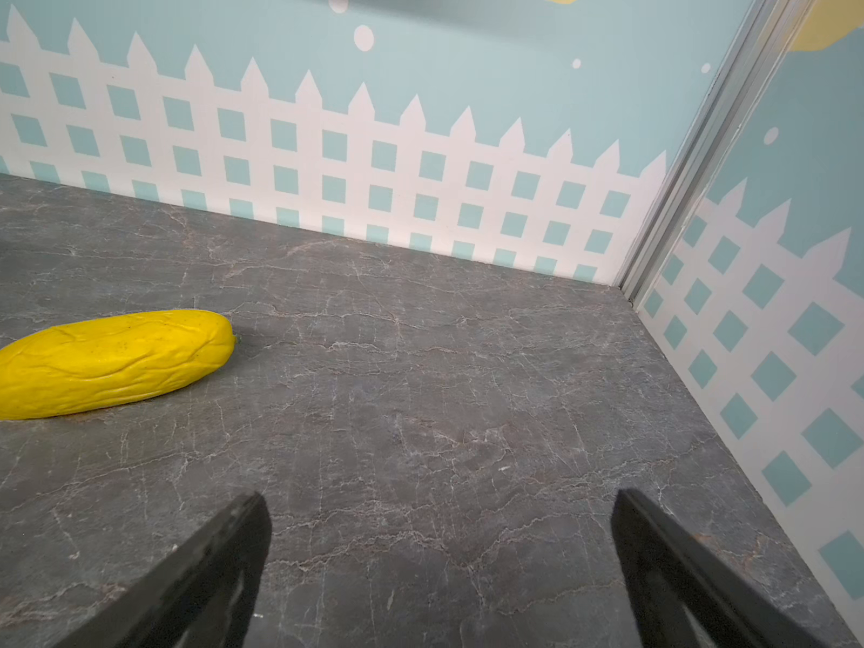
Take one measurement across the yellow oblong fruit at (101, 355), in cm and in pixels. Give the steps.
Actual size ~ 4.9 cm
Edge pixels: (95, 319), (111, 405)
Size in the image = sqrt((111 - 95)**2 + (405 - 319)**2) = 87 px
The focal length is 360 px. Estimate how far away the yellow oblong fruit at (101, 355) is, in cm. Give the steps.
Distance from the camera = focal length * actual size / size in the image = 360 * 4.9 / 87 = 20.3 cm
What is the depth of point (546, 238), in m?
0.496
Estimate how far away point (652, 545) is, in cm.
7.9
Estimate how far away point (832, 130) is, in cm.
29.9
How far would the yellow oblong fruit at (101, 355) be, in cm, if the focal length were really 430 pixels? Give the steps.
Distance from the camera = focal length * actual size / size in the image = 430 * 4.9 / 87 = 24.2 cm
